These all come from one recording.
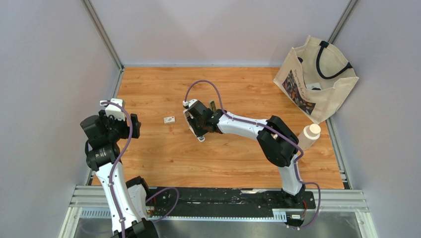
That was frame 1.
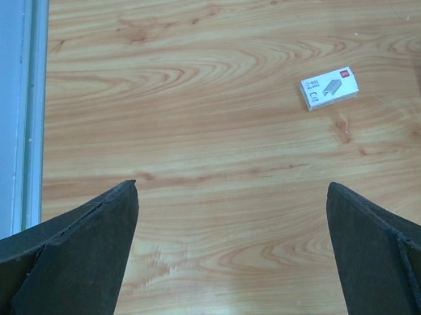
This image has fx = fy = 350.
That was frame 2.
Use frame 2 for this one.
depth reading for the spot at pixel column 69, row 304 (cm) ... 9
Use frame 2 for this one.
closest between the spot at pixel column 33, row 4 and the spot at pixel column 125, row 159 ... spot at pixel column 125, row 159
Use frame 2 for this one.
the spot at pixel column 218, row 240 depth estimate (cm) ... 35
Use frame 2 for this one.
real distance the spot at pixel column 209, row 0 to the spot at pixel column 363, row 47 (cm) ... 19
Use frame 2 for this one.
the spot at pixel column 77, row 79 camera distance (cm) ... 41
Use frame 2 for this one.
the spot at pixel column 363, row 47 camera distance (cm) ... 38
